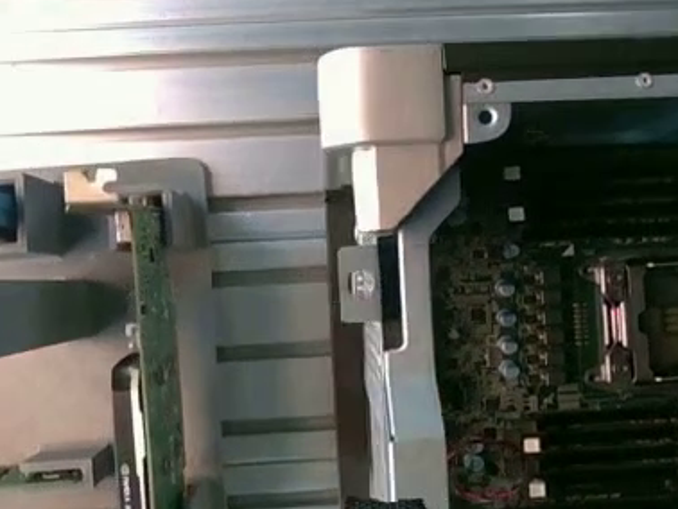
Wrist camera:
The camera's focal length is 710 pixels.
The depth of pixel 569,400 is 0.360 metres.
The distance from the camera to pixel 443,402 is 0.358 metres.
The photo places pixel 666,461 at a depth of 0.359 metres.
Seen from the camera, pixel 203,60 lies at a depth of 0.385 metres.
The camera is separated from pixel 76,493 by 0.365 metres.
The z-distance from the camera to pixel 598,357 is 0.362 metres.
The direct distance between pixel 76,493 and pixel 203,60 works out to 0.238 metres.
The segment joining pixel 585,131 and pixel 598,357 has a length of 0.116 metres.
